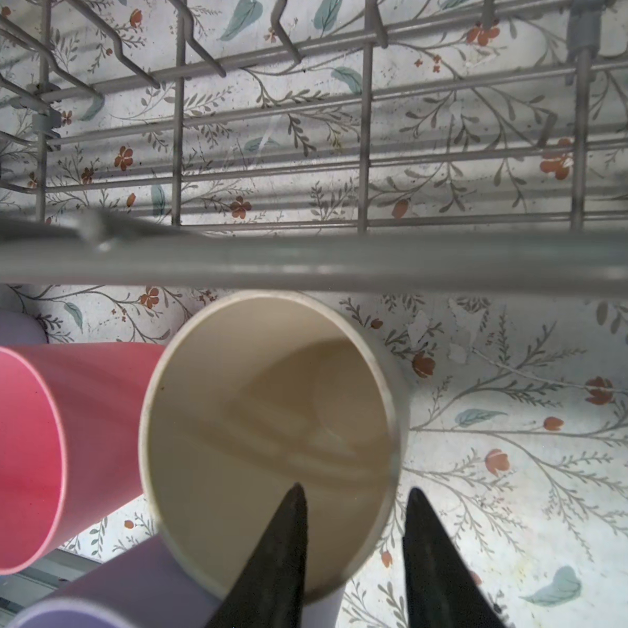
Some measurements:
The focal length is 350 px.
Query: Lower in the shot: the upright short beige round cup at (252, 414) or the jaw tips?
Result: the jaw tips
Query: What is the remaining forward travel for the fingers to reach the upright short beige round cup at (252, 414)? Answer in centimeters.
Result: 5.2cm
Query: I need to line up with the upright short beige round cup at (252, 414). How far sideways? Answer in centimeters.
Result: 4.1cm left
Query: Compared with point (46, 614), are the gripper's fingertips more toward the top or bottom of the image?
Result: top
